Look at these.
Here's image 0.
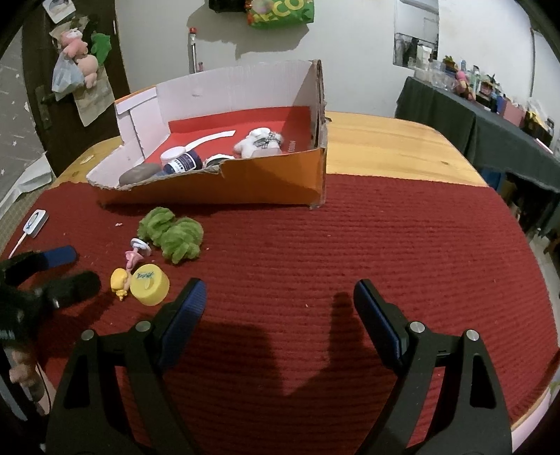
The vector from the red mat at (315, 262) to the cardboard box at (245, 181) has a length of 3.1 inches.
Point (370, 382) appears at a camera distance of 3.6 inches.
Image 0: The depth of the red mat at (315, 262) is 6.0 inches.
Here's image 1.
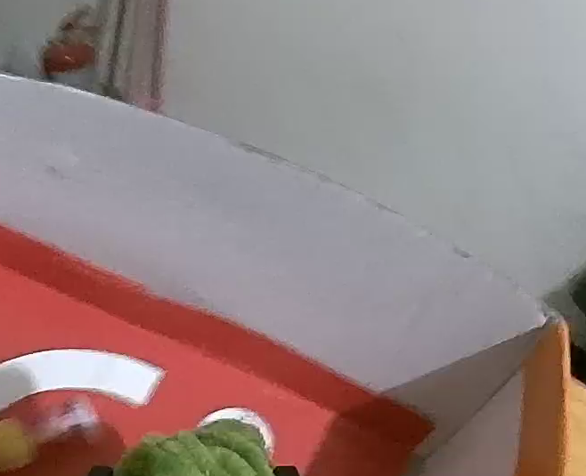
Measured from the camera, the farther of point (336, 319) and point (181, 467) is point (336, 319).
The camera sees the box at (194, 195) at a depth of 7.9 inches.
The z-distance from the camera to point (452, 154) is 45.7 inches.
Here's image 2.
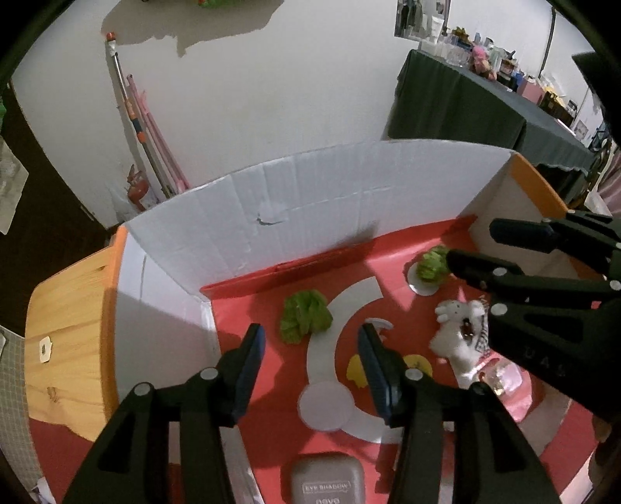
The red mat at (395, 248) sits 7.8 inches from the camera.
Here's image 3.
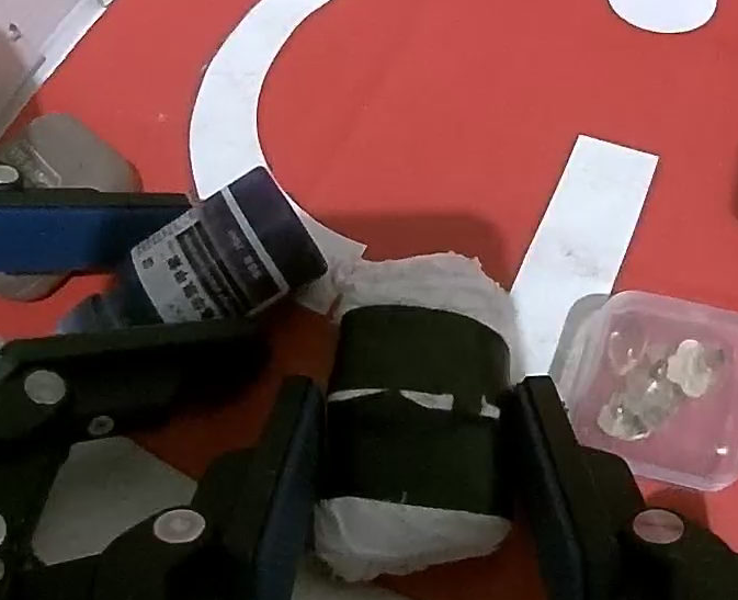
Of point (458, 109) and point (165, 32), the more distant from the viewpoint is point (165, 32).
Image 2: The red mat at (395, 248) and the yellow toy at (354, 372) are 4.3 inches apart.
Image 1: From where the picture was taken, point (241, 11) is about 44.4 inches away.
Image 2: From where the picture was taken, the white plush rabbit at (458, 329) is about 6.2 inches away.
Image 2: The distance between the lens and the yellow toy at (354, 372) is 6.0 inches.
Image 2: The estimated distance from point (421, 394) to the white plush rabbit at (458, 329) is 4.8 inches.
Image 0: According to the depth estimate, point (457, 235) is 6.1 inches from the camera.
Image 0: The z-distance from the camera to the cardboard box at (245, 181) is 6.3 inches.
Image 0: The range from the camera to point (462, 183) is 8.3 inches.
